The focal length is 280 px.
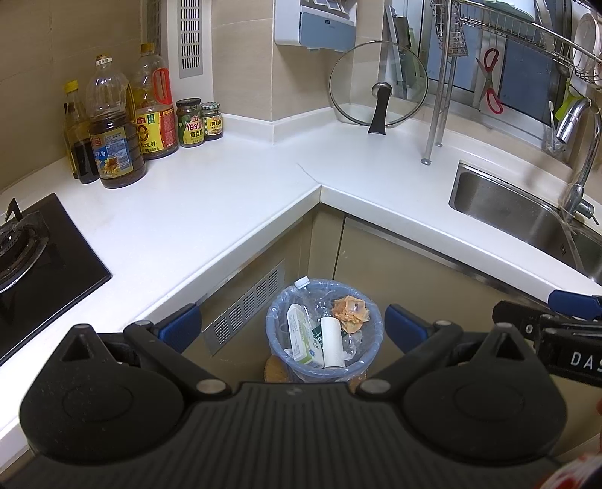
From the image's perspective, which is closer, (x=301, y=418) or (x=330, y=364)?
(x=301, y=418)

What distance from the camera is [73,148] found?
1.507 feet

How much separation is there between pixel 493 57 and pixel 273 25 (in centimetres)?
65.5

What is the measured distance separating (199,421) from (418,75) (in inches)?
41.81

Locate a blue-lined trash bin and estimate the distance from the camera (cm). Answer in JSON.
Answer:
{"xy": [273, 331], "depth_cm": 52.6}

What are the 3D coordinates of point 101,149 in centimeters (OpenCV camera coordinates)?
(-37.2, -17.4, 43.1)

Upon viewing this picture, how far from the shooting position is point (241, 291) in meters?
0.457

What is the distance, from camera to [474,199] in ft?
2.390

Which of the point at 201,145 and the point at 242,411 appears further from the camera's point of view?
the point at 201,145

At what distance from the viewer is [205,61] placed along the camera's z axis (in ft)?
2.089

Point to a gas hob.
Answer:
[41,256]

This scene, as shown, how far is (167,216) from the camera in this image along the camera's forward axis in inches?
16.52

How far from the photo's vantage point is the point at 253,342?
57.4cm

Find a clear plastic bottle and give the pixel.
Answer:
(306, 287)

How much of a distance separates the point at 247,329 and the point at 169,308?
0.258 metres

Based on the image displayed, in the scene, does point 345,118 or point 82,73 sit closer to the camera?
point 82,73

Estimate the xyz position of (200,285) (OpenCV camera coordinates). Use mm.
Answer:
(-115, 56, 330)

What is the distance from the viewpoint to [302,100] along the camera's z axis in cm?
71.7

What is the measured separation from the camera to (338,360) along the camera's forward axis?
49.2cm

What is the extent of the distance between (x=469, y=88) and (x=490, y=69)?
22.2 cm

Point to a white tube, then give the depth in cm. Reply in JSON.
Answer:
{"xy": [332, 340], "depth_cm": 52.3}

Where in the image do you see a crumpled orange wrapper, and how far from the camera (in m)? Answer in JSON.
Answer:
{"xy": [350, 309], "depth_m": 0.583}

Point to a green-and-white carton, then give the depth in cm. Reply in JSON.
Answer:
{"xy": [299, 335], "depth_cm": 51.4}
